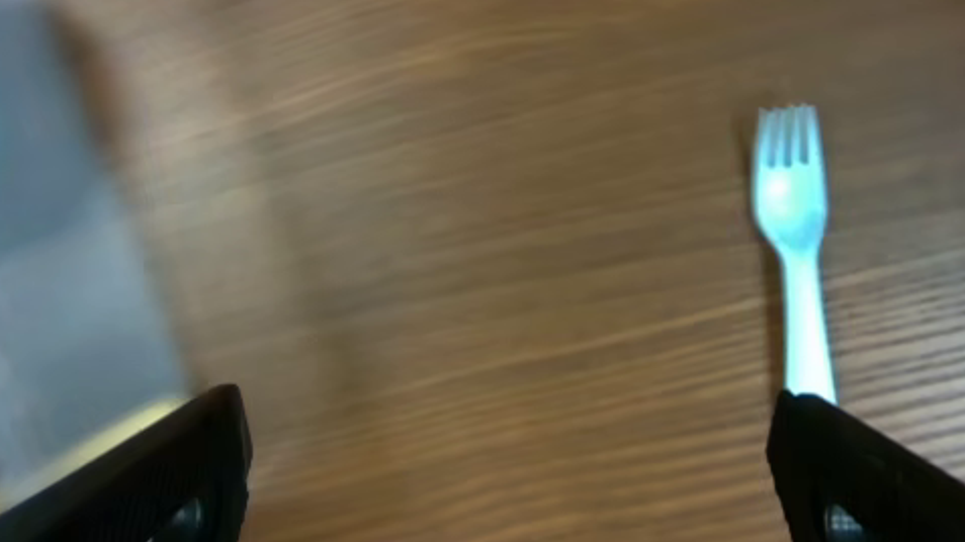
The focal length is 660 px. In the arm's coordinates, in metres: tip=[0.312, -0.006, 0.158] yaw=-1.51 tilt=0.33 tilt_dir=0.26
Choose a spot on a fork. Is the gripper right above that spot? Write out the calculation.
Fork: pixel (790, 199)
Spot straight below the gripper: (556, 221)
Error right in the picture: about 0.088 m
Error up in the picture: about 0.013 m
Picture right, in the arm's axes = (cos(yaw), sin(yaw)) = (cos(-1.51), sin(-1.51)) = (0.061, -0.998)
Picture up, in the arm's axes = (-sin(yaw), cos(yaw)) = (0.998, 0.061)
Move = error right * picture right + error up * picture up = 0.088 * (0.061, -0.998) + 0.013 * (0.998, 0.061) = (0.018, -0.087) m
Goal = tip + move = (0.312, -0.006) + (0.018, -0.087) = (0.330, -0.093) m
Distance to move = sqrt(0.018^2 + (-0.087)^2) = 0.089 m
Lined up (within 0.02 m)? 0.089 >= 0.02, so no
